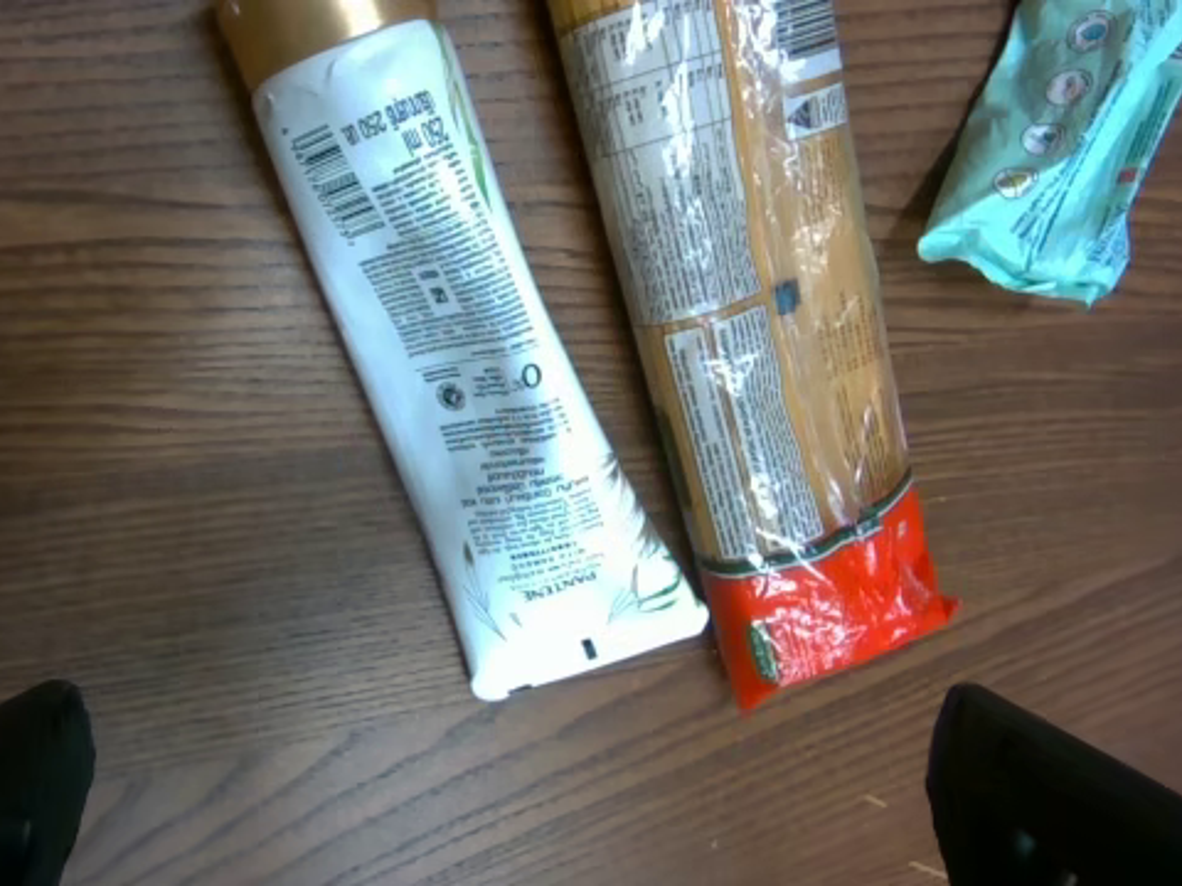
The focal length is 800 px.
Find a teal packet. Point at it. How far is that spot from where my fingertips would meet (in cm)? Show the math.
Where the fingertips would meet: pixel (490, 729), depth ~ 9.5 cm
Teal packet: pixel (1104, 57), depth ~ 25.8 cm
Ahead = object depth - fingertip depth = 25.8 - 9.5 = 16.3 cm
Right of the fingertips ~ 19.9 cm
Down from the fingertips ~ -16.1 cm
Total distance = sqrt(ahead**2 + right**2 + down**2) = sqrt(16.3**2 + 19.9**2 + (-16.1)**2) = 30.3 cm
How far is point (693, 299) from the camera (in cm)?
22.1
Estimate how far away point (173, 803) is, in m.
0.24
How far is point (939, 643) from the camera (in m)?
0.33
